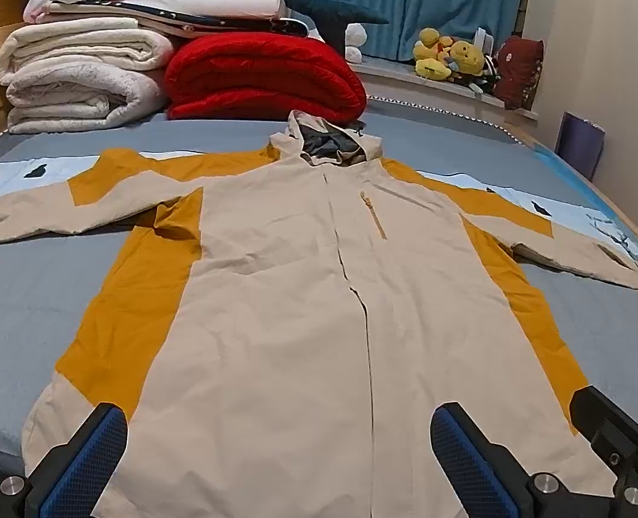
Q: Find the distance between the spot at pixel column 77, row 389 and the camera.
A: about 26.3 centimeters
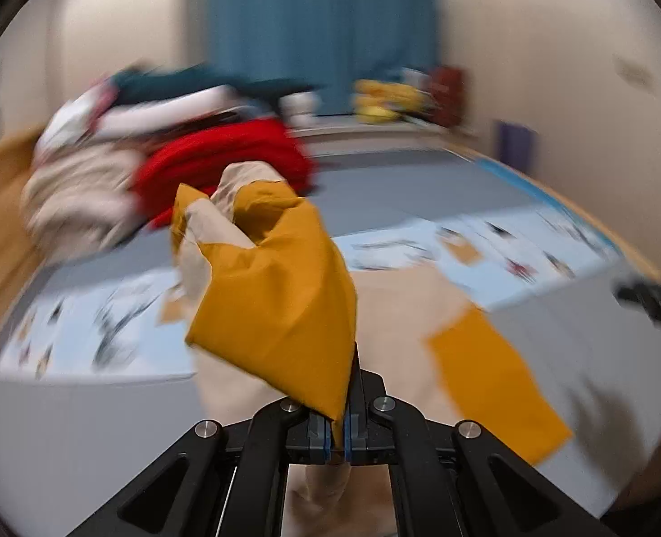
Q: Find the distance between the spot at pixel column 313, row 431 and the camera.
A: about 7.1 centimeters
